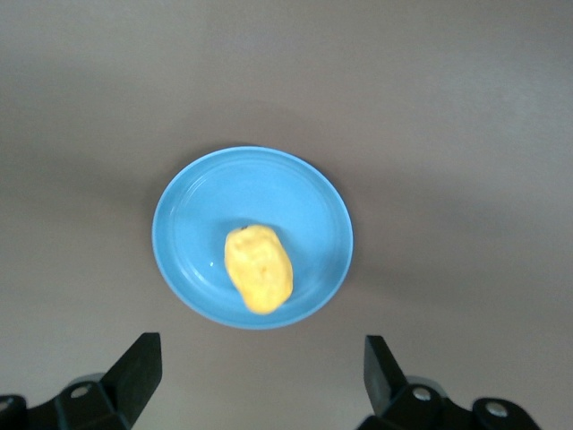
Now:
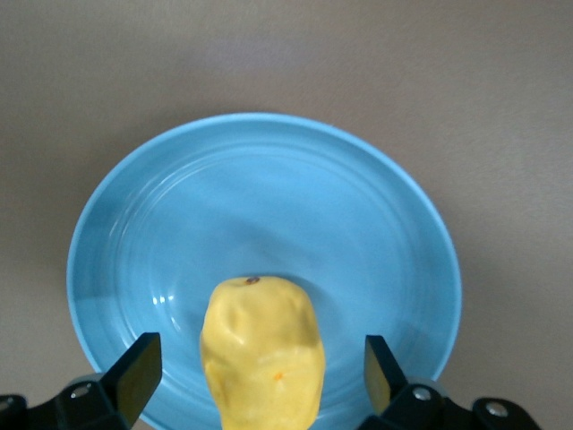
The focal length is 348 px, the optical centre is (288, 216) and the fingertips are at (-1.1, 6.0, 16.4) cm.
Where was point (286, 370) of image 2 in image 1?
[267, 265]
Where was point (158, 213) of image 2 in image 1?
[195, 197]
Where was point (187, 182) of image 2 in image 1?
[209, 180]
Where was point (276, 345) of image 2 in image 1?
[260, 254]
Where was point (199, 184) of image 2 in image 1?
[214, 180]
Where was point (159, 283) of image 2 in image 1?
[198, 234]
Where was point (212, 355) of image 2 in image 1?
[231, 264]
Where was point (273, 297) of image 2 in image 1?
[255, 234]
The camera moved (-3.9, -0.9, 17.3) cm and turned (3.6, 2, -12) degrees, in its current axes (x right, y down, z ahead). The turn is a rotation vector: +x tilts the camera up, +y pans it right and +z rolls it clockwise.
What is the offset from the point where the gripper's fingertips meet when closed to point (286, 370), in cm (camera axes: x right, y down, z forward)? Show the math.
Match in image 1: (267, 265)
Lens distortion: small
With the camera's turn undone = (267, 265) rotated by (-3.6, -2, 12) degrees = (242, 281)
Disparity in y = 281 - 370 = -89 px
Pixels from centre = 281 - 216 = 65 px
Depth = (focal length * move down - pixels from centre * move ahead) / disparity = (348 * (-0.9) - 65 * 17.3) / (-89) = (-313.2 - 1124.5) / (-89) = -1437.7 / (-89) = 16.2 cm
Right of the camera = (x - centre x) * depth / focal length = (286 - 288) * 16.2 / 348 = -0.1 cm
Down from the camera = (y - centre y) * depth / focal length = (370 - 216) * 16.2 / 348 = 7.2 cm
Offset = (right, down, depth) - fingertips = (-0.1, 7.2, 16.2) - (-1.1, 6.0, 16.4) = (1.0, 1.2, -0.2) cm
If I closed now, would that point be between the fingertips? maybe
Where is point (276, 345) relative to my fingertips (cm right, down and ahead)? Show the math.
Match in image 1: (260, 254)
Lens distortion: small
With the camera's turn undone = (260, 254) rotated by (-3.6, -2, 12) degrees = (238, 268)
Disparity in y = 268 - 345 = -77 px
Pixels from centre = 268 - 216 = 52 px
Depth = (focal length * move down - pixels from centre * move ahead) / disparity = (348 * (-0.9) - 52 * 17.3) / (-77) = (-313.2 - 899.6) / (-77) = -1212.8 / (-77) = 15.8 cm
Right of the camera = (x - centre x) * depth / focal length = (276 - 288) * 15.8 / 348 = -0.5 cm
Down from the camera = (y - centre y) * depth / focal length = (345 - 216) * 15.8 / 348 = 5.9 cm
Offset = (right, down, depth) - fingertips = (-0.5, 5.9, 15.8) - (-1.1, 6.0, 16.4) = (0.6, -0.1, -0.6) cm
If I closed now, would that point be between the fingertips? yes
